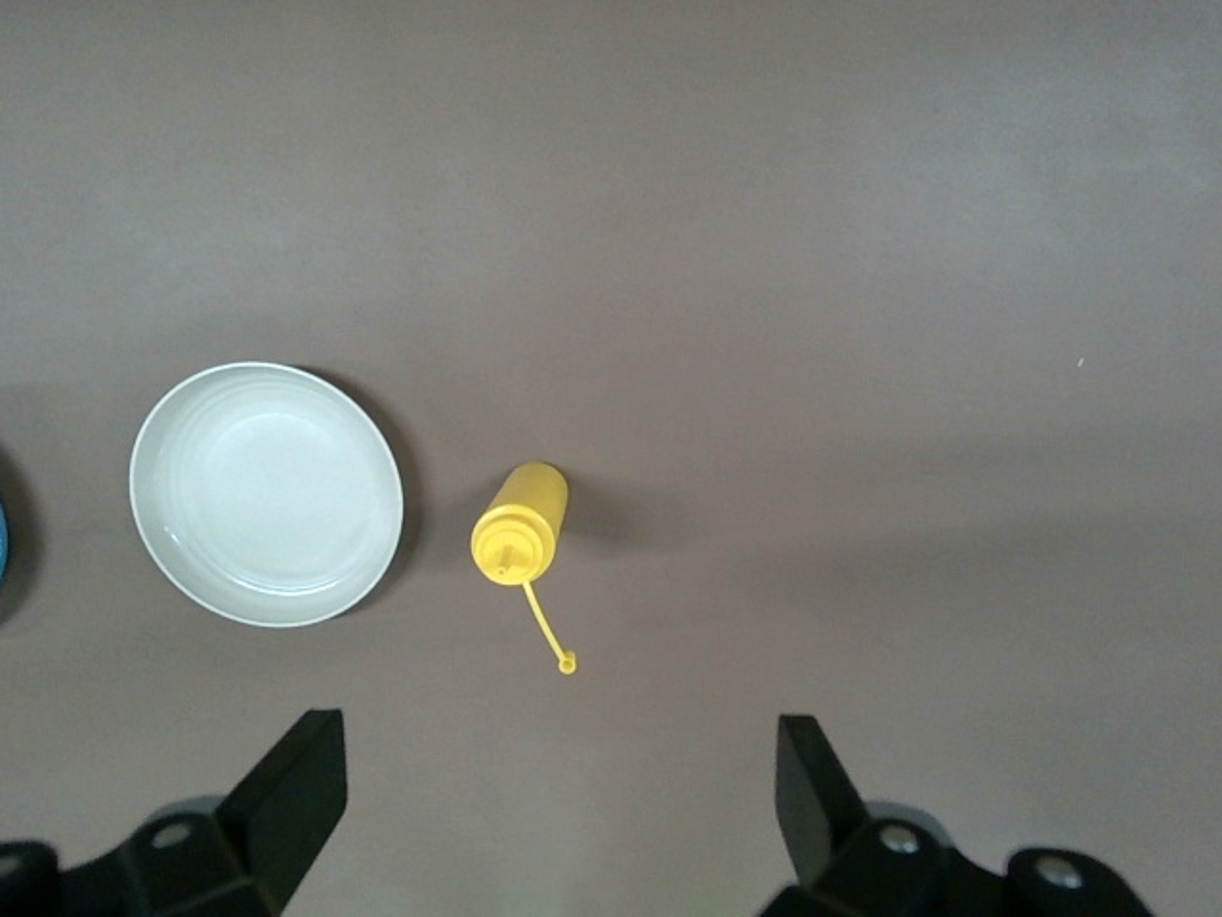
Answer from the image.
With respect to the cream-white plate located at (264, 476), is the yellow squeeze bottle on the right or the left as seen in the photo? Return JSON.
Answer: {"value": "right"}
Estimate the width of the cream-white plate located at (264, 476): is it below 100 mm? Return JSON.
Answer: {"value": false}
